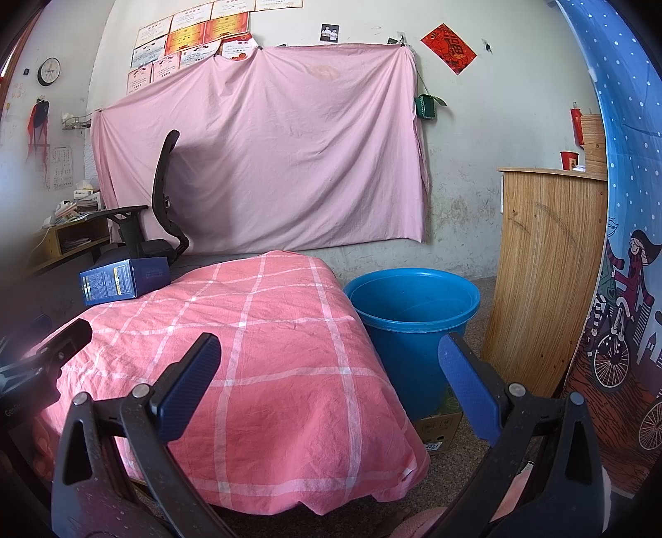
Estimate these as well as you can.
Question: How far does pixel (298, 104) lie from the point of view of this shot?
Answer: 106.5 centimeters.

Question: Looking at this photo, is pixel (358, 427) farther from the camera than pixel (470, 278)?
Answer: No.

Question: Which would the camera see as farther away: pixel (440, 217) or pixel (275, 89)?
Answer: Pixel (440, 217).

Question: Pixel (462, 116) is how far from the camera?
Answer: 115.3 centimeters.

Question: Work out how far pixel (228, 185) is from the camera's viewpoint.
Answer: 113.8 centimeters.

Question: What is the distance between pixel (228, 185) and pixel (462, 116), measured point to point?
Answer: 136.8 centimeters.

